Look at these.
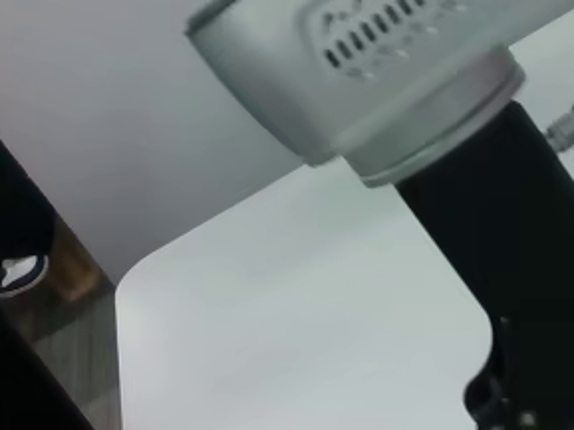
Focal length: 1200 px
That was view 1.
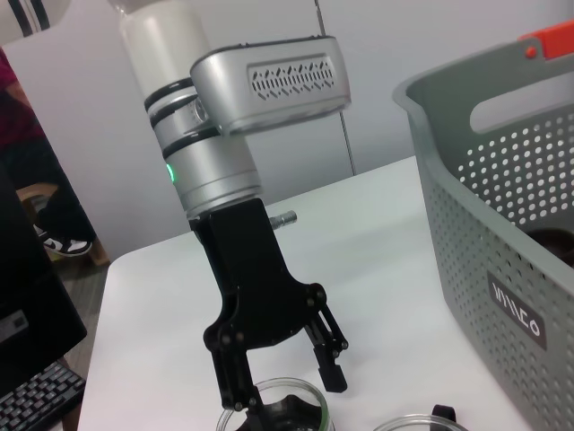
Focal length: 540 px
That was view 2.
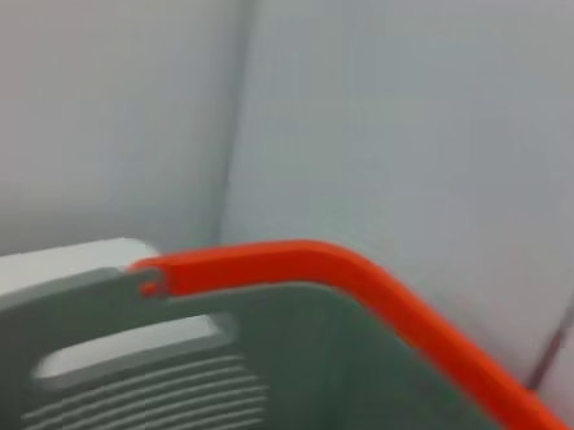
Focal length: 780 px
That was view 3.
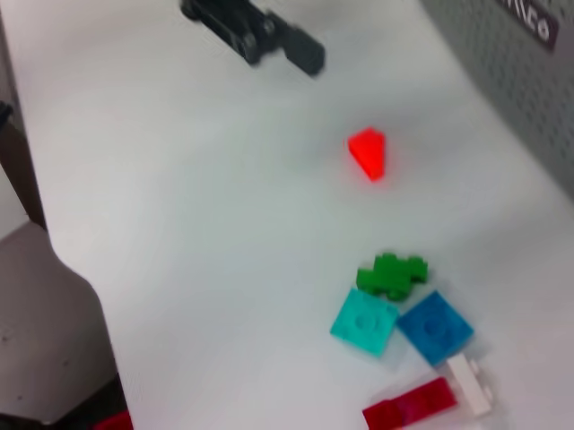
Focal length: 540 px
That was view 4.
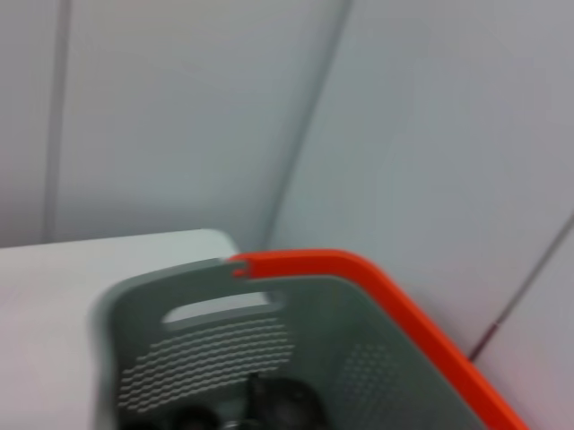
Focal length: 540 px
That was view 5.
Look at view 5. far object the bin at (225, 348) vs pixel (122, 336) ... bin at (225, 348)
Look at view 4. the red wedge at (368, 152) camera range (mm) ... 363
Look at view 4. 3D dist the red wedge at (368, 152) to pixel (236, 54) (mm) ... 159
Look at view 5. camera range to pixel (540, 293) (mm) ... 469
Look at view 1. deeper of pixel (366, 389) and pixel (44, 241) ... pixel (44, 241)
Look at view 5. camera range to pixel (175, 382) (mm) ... 489
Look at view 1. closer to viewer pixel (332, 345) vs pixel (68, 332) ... pixel (332, 345)
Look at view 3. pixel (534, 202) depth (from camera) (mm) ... 453
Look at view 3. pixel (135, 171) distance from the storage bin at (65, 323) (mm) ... 381
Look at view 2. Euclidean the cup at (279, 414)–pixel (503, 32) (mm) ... 596
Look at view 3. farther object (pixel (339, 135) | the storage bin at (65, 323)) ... pixel (339, 135)
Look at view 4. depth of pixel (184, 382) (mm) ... 337
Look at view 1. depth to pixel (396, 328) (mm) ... 575
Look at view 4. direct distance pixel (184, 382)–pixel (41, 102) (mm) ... 285
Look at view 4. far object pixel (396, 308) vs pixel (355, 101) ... pixel (355, 101)
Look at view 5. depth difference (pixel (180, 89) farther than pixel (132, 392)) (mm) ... 193
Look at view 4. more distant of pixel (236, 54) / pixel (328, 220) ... pixel (236, 54)
